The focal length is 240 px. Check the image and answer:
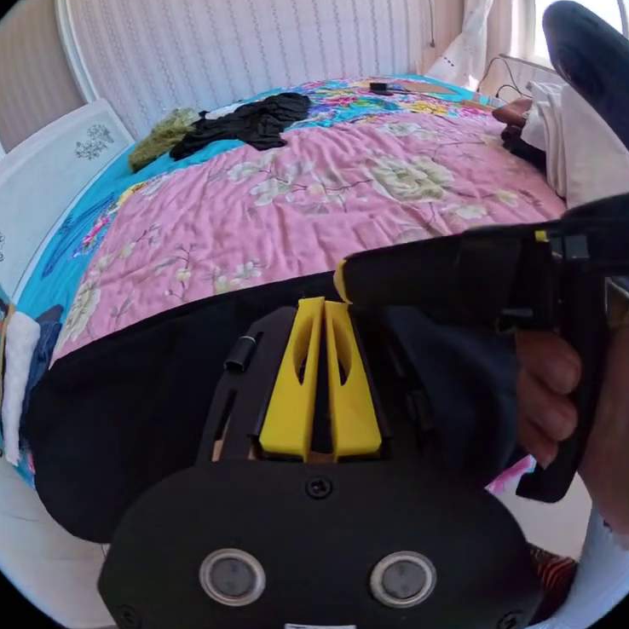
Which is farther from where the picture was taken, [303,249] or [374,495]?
[303,249]

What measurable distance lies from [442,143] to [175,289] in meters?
0.855

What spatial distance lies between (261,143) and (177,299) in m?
0.710

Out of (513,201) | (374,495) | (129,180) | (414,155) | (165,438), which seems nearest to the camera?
(374,495)

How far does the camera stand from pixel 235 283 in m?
0.401

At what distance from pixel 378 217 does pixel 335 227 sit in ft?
0.304

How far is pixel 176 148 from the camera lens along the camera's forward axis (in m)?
0.926

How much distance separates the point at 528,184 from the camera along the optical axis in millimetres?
431

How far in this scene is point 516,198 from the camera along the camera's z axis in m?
0.400

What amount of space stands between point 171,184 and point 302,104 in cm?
81.8

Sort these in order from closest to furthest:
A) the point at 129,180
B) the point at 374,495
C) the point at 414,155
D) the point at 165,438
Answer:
the point at 374,495 → the point at 165,438 → the point at 414,155 → the point at 129,180

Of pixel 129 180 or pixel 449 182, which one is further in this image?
pixel 129 180

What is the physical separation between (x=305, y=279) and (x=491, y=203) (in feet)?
1.487

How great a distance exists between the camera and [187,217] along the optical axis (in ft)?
1.826

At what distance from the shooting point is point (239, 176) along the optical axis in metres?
0.628

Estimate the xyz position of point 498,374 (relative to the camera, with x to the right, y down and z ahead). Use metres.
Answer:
(0.219, 0.077, 0.232)

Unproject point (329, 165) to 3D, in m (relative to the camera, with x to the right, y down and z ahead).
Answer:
(0.037, -0.411, 0.584)

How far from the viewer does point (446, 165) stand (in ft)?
1.676

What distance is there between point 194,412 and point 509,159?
102.8 cm

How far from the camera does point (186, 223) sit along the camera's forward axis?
542 mm

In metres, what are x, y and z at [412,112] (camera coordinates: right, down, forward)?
(0.435, -0.921, 0.788)

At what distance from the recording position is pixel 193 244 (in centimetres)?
48.8

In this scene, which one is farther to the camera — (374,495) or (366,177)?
(366,177)
